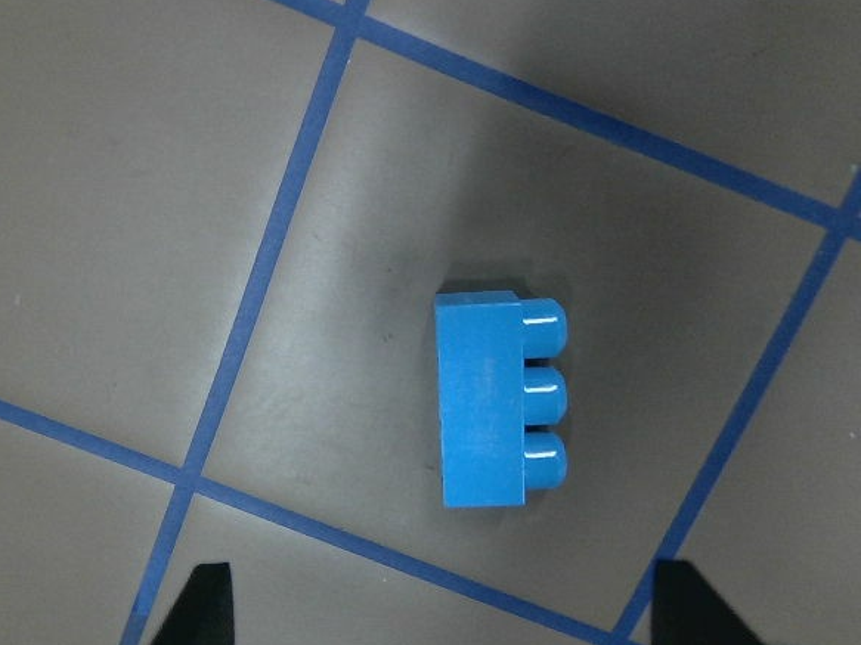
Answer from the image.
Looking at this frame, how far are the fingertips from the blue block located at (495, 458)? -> 0.153 m
